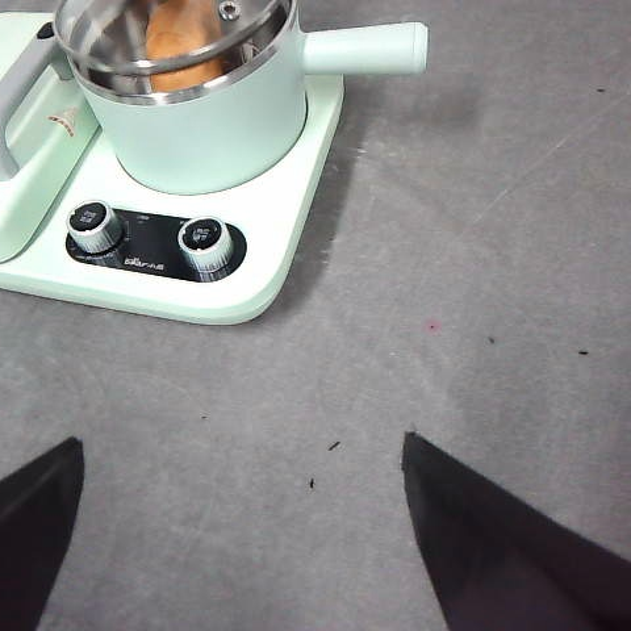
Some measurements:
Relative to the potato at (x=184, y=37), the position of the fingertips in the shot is lower.
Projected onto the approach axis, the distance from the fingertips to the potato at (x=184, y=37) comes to 31.8cm.
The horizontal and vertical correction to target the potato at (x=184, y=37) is 3.7cm left and 9.9cm up.
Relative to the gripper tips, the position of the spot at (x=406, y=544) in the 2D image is lower.
